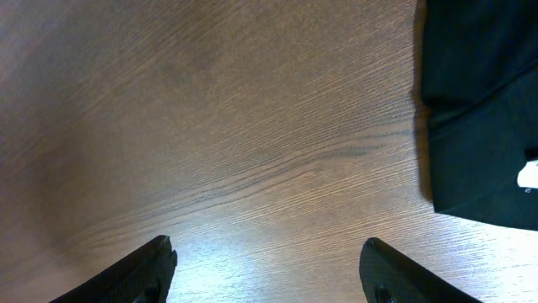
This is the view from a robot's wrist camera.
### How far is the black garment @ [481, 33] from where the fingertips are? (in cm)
It's 21.7 centimeters.

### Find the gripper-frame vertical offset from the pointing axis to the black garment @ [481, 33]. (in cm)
Move the gripper 6.7 centimeters up.

